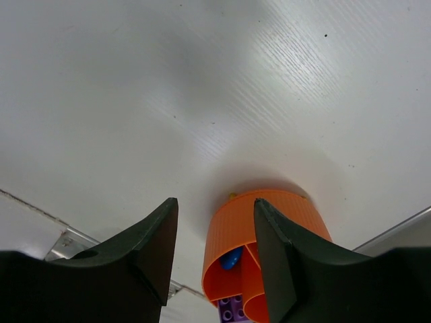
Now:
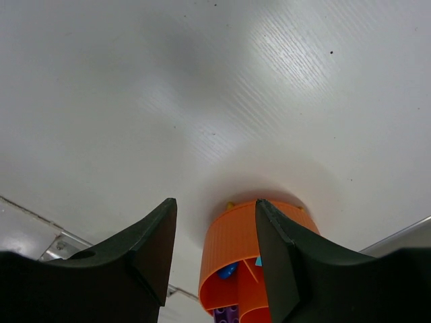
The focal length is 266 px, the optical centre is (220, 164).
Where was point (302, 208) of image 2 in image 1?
[304, 198]
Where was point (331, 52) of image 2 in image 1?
[326, 36]
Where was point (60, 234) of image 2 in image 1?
[66, 230]
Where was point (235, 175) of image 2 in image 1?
[236, 164]
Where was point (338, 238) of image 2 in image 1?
[343, 228]
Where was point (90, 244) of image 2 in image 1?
[95, 241]
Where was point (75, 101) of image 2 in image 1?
[77, 94]
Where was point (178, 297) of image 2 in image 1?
[183, 295]
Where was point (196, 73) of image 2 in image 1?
[194, 61]
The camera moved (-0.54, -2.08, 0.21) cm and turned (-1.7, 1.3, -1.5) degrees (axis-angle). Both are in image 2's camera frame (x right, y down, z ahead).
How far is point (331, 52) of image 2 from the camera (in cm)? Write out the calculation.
Match in image 1: (326, 36)
Lens distortion: small
Without the rotation = (326, 36) rotated by (1.7, -1.3, 1.5) degrees = (324, 30)
Disparity in y = 30 − 52 = -22 px
Pixels from centre = 30 − 164 = -134 px
Depth = (focal length × move down − pixels from centre × move ahead) / disparity = (266 × (-2.08) − (-134) × 0.21) / (-22) = (-553.28 − (-28.14)) / (-22) = -525.14 / (-22) = 23.9 cm
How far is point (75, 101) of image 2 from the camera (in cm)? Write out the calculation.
Match in image 1: (77, 94)
Lens distortion: small
Without the rotation = (77, 94) rotated by (1.7, -1.3, 1.5) degrees = (70, 81)
Disparity in y = 81 − 101 = -20 px
Pixels from centre = 81 − 164 = -83 px
Depth = (focal length × move down − pixels from centre × move ahead) / disparity = (266 × (-2.08) − (-83) × 0.21) / (-20) = (-553.28 − (-17.43)) / (-20) = -535.85 / (-20) = 26.8 cm
